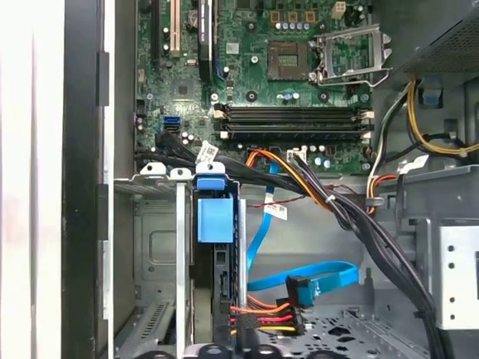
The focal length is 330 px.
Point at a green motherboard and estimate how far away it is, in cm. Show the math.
Location: (265, 59)
Opposite edges: (136, 87), (368, 87)
Span in pixels = 368 - 136 = 232 px
True span ~ 24.1 cm
Depth = focal length * true span / span in pixels = 330 * 24.1 / 232 = 34.3 cm
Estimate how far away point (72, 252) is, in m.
0.178
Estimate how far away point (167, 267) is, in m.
0.349
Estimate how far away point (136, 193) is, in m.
0.317
